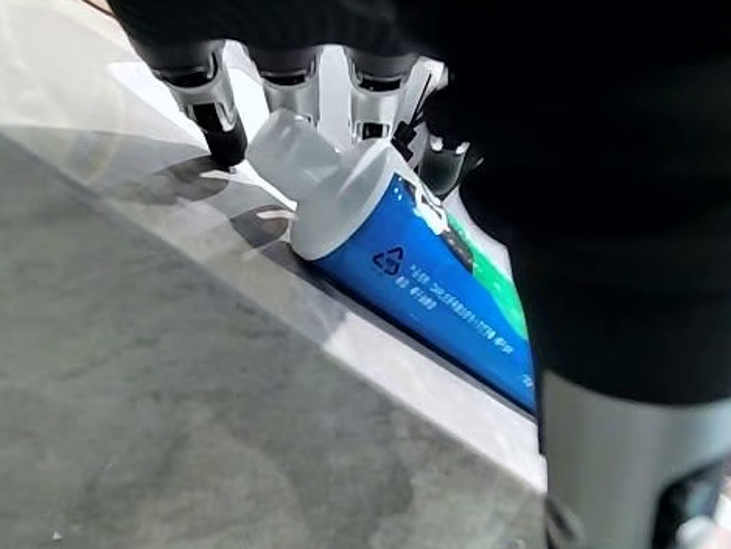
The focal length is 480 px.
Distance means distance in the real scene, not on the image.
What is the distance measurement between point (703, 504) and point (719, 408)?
24 millimetres

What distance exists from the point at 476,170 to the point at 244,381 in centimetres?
9.8

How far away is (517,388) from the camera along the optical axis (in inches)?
8.06

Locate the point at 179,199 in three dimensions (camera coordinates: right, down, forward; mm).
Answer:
(-55, -22, 142)

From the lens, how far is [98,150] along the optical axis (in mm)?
132

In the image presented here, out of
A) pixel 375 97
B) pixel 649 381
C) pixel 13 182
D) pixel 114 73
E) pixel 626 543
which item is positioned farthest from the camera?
pixel 114 73

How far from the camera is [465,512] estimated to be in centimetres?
16.6

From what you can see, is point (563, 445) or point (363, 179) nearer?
point (563, 445)

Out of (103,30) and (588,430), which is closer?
(588,430)

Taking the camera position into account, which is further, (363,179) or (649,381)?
(363,179)

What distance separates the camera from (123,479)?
148 millimetres

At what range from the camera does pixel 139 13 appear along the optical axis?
0.263 feet

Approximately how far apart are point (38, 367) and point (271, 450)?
69 millimetres

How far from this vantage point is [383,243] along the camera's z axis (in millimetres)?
165

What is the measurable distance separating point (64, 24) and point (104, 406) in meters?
0.154

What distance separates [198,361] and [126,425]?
0.031 metres

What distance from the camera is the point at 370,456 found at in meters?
0.153

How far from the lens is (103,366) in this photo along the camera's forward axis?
0.133m

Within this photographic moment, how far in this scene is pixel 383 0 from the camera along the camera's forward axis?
63mm

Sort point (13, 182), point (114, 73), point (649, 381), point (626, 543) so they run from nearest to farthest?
point (649, 381)
point (626, 543)
point (13, 182)
point (114, 73)

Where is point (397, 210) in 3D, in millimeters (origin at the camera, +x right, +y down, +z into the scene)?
(10, -22, 163)

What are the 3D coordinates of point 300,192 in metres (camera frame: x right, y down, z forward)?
(-0.023, -0.029, 0.166)

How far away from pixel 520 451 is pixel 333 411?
75mm
